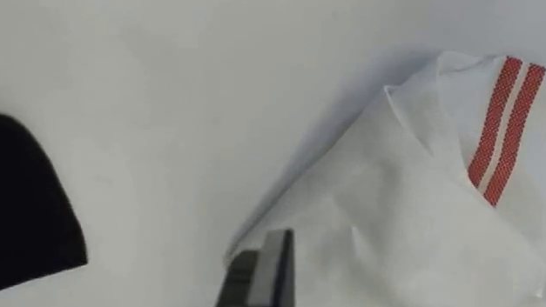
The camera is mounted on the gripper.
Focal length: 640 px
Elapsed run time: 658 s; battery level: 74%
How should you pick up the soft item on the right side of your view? Pinch a raised fold and lift gently.
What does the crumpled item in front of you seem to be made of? It seems to be made of thin woven fabric.
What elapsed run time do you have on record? The elapsed run time on record is 658 s.
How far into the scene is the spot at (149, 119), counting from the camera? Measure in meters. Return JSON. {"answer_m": 0.382}
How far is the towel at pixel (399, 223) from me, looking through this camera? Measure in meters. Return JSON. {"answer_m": 0.379}
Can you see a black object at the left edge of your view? Yes, there is one.
